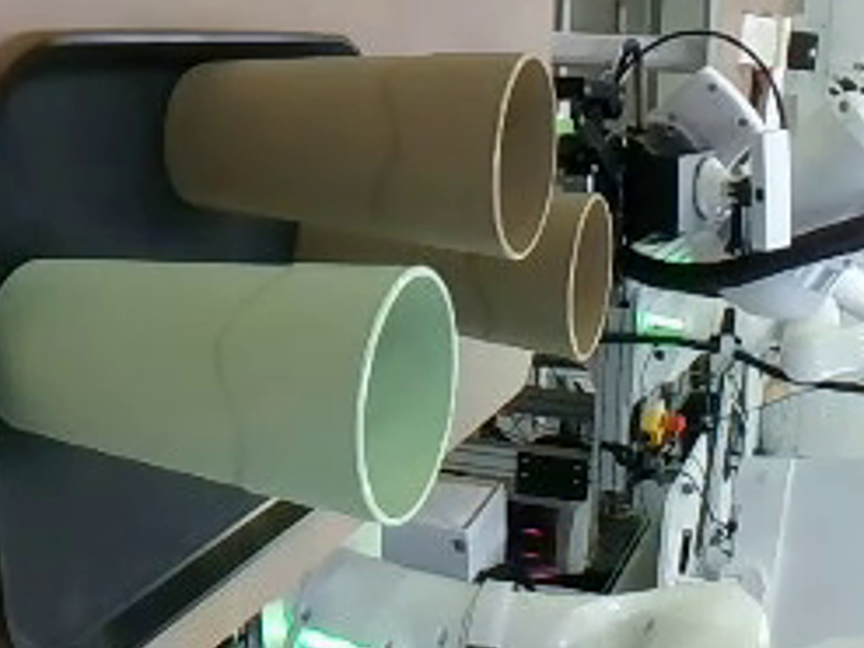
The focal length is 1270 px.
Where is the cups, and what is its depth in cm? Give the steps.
Location: (229, 387)
Edge pixels: (216, 481), (226, 264)
Apparent span = √((226 − 216)² + (481 − 264)²) = 217 px
Real span ≈ 7.1 cm
Depth = focal length × real span ÷ apparent span = 1270 × 7.1 ÷ 217 = 41.6 cm
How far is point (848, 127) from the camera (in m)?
0.862
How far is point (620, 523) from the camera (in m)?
2.998
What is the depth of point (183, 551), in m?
0.593
